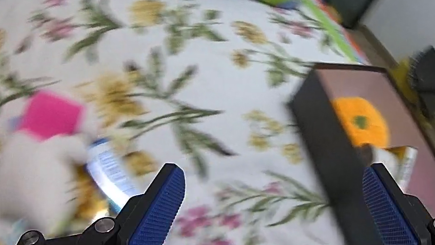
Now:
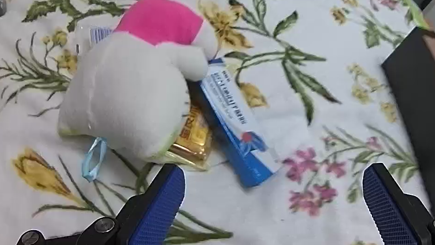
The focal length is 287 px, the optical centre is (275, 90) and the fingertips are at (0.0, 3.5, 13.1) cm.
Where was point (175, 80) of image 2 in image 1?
[59, 172]
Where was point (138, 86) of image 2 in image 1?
[32, 181]
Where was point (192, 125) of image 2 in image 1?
[89, 200]
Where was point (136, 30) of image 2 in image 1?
[30, 128]
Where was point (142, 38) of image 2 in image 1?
[35, 135]
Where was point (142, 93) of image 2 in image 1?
[35, 187]
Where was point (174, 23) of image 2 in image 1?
[58, 117]
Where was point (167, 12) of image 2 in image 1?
[52, 108]
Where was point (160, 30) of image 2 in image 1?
[48, 126]
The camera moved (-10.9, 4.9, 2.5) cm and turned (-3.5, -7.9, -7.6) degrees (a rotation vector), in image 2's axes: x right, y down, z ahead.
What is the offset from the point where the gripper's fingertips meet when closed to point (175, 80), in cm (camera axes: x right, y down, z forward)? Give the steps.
Same point in image 1: (59, 172)
Lens distortion: too large to triangulate
Depth ~ 22.4 cm
Right of the camera ~ -8.1 cm
Down from the camera ~ -0.8 cm
From the fingertips = (right, down, depth) - fingertips = (-8.1, -0.8, 22.4) - (0.0, 3.5, 13.1) = (-8.1, -4.3, 9.3) cm
Between the fingers? no
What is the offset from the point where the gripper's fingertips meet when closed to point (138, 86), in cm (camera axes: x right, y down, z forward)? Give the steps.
Same point in image 1: (32, 181)
Lens distortion: too large to triangulate
Depth ~ 20.0 cm
Right of the camera ~ -10.4 cm
Down from the camera ~ -0.3 cm
From the fingertips = (right, down, depth) - fingertips = (-10.4, -0.3, 20.0) - (0.0, 3.5, 13.1) = (-10.4, -3.8, 6.9) cm
Between the fingers? no
